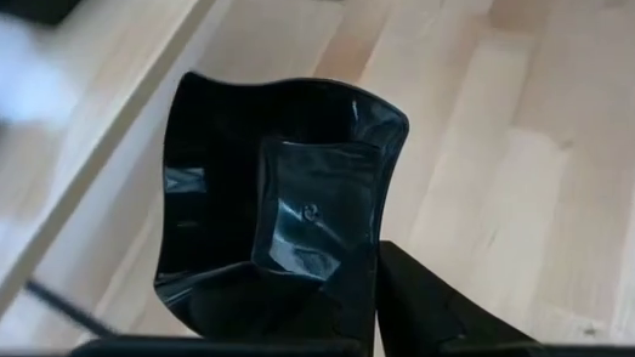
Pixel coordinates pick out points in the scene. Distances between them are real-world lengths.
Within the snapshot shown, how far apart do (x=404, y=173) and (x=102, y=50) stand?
0.234 metres

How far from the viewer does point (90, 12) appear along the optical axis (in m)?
0.265

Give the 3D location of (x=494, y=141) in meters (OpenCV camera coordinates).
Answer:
(0.147, -0.030, 0.323)

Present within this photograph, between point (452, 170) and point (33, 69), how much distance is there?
305 mm

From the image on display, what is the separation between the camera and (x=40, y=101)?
0.782 feet

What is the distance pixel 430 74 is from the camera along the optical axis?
365 millimetres

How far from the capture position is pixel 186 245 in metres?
0.136

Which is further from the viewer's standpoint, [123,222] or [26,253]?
[123,222]

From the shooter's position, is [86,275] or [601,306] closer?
[601,306]

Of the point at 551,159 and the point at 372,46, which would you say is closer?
the point at 551,159

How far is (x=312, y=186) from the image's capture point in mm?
129

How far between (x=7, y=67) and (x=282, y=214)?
9.59 inches

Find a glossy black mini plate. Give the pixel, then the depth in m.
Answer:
(281, 200), 0.131 m

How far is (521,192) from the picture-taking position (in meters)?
0.301

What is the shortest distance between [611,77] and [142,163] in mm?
457

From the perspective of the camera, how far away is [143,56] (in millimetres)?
238

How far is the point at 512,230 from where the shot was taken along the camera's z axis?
0.290 metres

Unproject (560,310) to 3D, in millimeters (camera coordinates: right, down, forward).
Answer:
(167, 91, 261)
